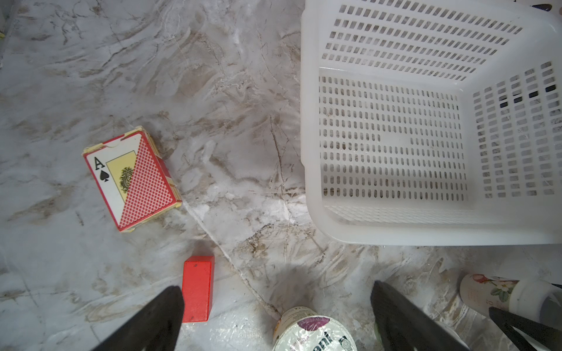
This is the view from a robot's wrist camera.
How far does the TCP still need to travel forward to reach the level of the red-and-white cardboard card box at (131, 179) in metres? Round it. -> 0.13 m.
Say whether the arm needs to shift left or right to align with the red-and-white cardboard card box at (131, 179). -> Left.
